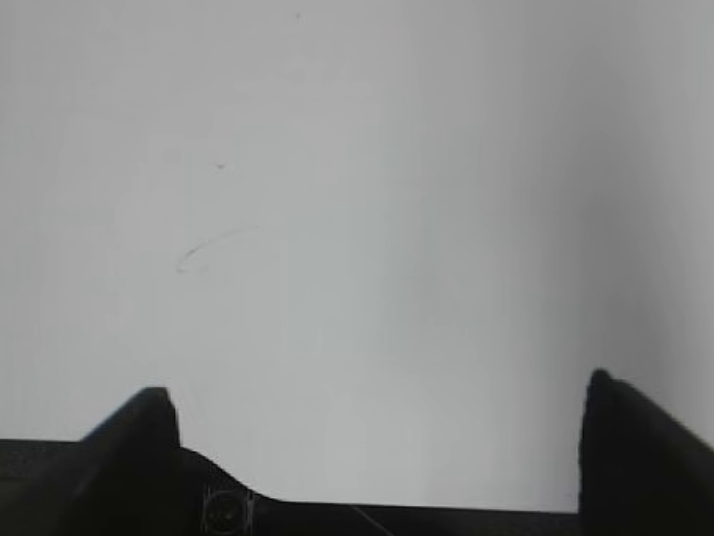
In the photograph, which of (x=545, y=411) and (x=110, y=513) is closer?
(x=110, y=513)

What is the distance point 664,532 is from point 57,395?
1.165 ft

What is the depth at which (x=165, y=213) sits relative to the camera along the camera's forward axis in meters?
0.400

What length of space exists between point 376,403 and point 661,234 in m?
0.159

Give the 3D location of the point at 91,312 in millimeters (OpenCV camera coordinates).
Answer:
(-134, 23, 397)

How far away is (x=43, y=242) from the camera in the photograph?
407mm

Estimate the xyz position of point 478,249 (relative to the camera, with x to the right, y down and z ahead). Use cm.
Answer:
(6.0, -0.9, 37.4)

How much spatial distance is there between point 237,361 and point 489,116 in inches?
6.90

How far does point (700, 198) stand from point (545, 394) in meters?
0.120

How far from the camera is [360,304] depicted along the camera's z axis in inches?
14.89

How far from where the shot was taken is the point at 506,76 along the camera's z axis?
1.270 ft

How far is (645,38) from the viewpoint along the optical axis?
38.0cm

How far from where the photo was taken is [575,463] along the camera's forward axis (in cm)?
35.1

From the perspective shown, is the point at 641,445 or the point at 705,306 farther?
the point at 705,306

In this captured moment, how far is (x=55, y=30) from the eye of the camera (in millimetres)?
426

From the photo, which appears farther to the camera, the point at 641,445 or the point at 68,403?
the point at 68,403

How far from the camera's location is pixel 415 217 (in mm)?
382

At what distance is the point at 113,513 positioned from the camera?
9.3cm

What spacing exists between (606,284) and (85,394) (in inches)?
10.30

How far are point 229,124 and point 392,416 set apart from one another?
0.172m

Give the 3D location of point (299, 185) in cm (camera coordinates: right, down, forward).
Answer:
(-2.9, -4.2, 39.3)
